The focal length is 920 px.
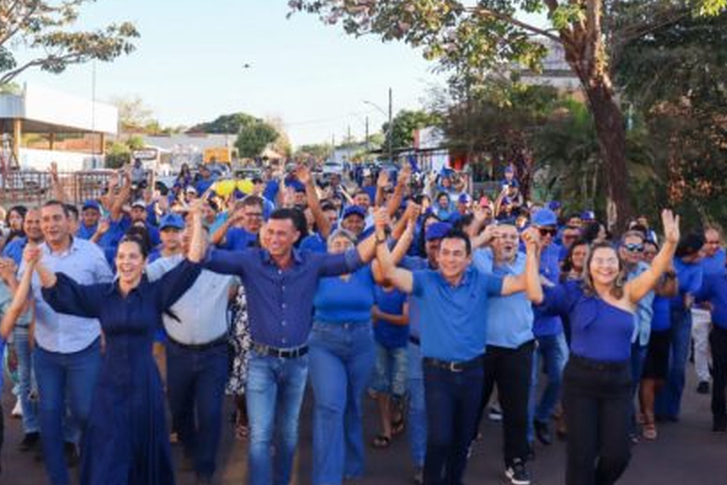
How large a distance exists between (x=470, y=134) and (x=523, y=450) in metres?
24.0

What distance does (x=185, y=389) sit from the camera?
6.09m

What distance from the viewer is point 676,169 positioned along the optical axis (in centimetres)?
2159

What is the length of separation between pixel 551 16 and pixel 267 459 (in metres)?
9.39

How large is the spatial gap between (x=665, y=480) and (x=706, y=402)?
2.65 metres

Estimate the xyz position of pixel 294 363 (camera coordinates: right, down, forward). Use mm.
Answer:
(-412, 716, 5461)

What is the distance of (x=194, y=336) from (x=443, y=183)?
48.3 feet

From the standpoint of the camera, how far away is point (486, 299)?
220 inches

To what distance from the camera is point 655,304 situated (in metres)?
7.65

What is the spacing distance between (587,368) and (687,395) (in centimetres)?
444

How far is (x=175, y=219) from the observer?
7.03m

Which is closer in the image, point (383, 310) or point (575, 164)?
point (383, 310)

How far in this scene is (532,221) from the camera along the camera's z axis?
7.98m

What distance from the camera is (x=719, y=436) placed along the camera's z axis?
769cm

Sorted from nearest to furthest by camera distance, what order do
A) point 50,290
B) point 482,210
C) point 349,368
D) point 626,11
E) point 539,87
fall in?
point 50,290 → point 349,368 → point 482,210 → point 626,11 → point 539,87

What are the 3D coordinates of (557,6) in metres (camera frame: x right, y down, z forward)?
(2.89, -3.54, 13.95)

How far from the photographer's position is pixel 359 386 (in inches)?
245

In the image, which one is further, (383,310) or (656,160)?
(656,160)

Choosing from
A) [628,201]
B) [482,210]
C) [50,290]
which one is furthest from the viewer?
[628,201]

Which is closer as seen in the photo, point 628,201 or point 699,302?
point 699,302

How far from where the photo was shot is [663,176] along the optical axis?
2089cm

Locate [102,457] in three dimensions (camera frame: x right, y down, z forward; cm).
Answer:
(-136, 112, 476)

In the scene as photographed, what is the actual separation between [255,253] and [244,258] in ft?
0.27
